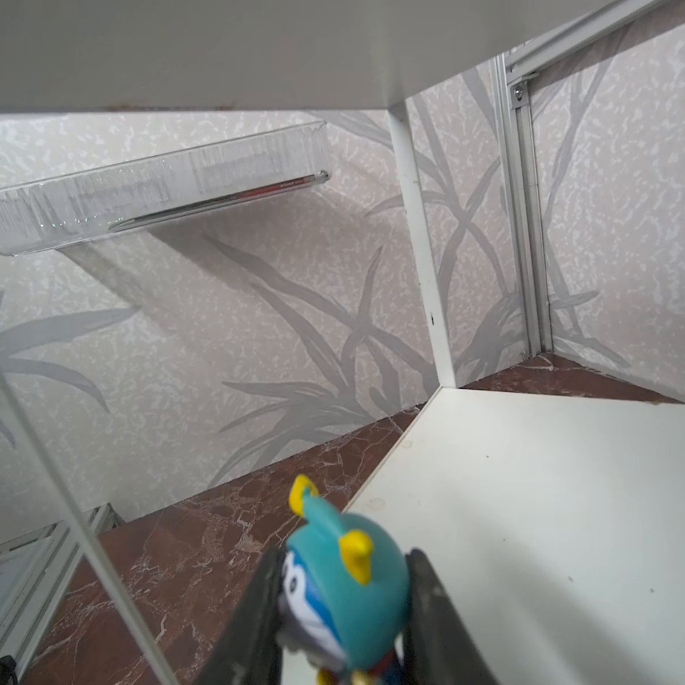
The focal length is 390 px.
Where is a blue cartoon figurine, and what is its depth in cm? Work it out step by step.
Position in the image: (347, 576)
Edges: (282, 577), (408, 589)
Size in pixels = sqrt((408 - 282)^2 + (589 - 577)^2) = 127 px
Real size: about 2.5 cm
Depth = focal length * real size / size in pixels = 390 * 2.5 / 127 = 7.7 cm
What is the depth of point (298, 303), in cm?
57.4
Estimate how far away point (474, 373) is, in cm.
66.9
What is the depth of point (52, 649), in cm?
36.5
